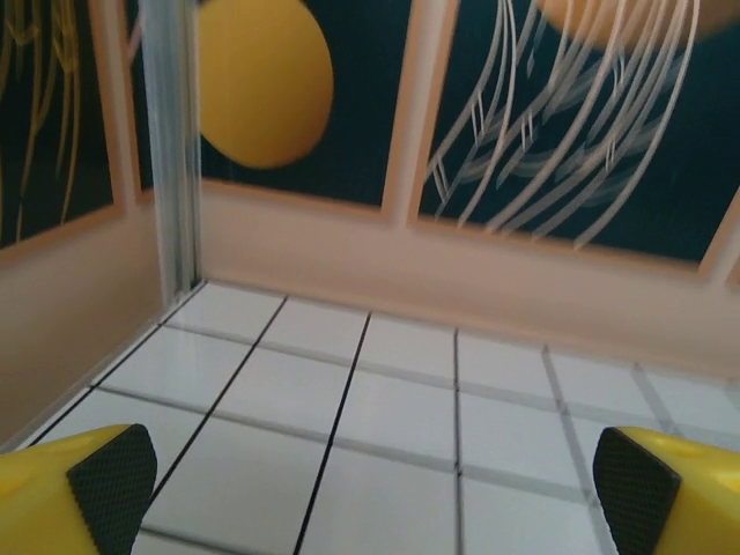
**distance from camera to pixel 458,57? Report lengths in cm. Round it. Number only.**
43

**What's the length of the vector from pixel 639,185 to pixel 371,56? Report lengths in cm. Round it. Number only.**
30

**In this picture, how far from the camera is pixel 171,485? Report lengths in cm. Round it. Number only.**
30

**Is it the case that pixel 570,319 is closer to the camera than pixel 639,185?**
No

**Camera-to-pixel 371,56 range? Report lengths in cm. Round it. Number only.**
45

**Find the distance between pixel 304,113 and the camera. Report lengths in cm. Round it. Number only.**
48

